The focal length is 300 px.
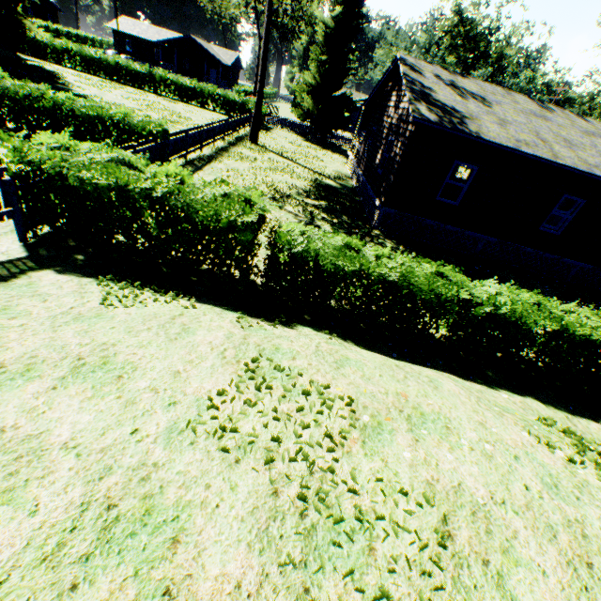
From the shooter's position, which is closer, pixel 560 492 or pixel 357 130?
pixel 560 492

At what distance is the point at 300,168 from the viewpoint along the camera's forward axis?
20.2 metres

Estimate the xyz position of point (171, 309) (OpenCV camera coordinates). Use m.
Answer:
(-2.27, 0.16, 5.28)

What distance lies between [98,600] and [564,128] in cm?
1974

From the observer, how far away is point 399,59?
13531 mm

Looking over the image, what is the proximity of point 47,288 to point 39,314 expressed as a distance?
0.86m

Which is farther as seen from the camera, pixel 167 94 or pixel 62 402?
pixel 167 94

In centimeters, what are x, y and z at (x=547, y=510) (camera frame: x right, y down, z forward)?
(242, 205, 294)

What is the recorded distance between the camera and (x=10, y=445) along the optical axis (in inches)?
103

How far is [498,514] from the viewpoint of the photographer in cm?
281

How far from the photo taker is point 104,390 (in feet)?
10.8

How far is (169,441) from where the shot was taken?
2.82 metres

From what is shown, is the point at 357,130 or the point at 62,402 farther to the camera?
the point at 357,130

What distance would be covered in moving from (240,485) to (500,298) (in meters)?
6.45

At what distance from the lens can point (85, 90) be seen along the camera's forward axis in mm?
23172

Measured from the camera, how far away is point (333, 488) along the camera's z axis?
2736 mm

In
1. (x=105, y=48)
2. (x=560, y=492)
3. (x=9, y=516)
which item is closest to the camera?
(x=9, y=516)

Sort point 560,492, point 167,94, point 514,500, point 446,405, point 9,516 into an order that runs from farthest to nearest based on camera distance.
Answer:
point 167,94, point 446,405, point 560,492, point 514,500, point 9,516

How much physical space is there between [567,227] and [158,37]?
69.7 meters

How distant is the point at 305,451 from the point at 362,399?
4.15 feet

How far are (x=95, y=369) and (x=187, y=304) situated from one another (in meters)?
2.29

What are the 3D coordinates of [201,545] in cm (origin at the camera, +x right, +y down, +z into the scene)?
(-72, 178, 219)

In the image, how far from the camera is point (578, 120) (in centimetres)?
1460
